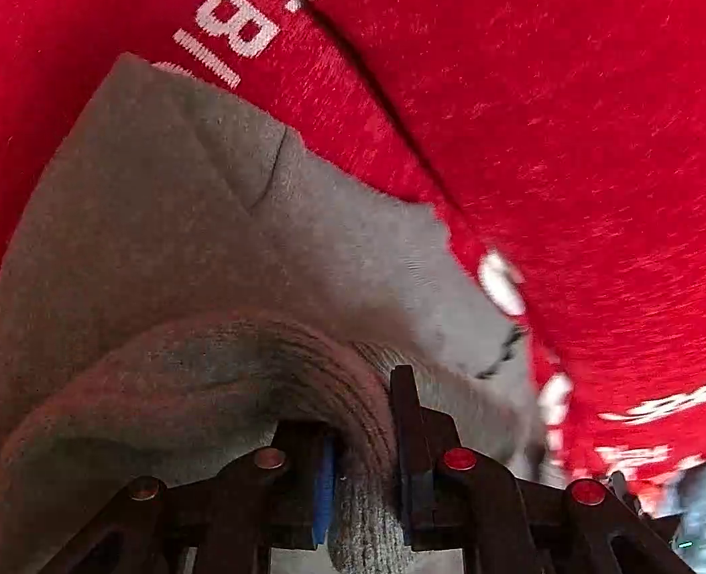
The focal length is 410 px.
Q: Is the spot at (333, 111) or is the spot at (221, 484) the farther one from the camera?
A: The spot at (333, 111)
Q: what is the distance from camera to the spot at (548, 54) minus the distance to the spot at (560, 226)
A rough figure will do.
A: -3 in
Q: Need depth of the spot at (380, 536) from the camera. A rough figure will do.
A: 3 in
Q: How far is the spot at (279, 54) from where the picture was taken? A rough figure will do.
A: 6 in
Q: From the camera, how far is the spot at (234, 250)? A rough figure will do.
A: 5 in
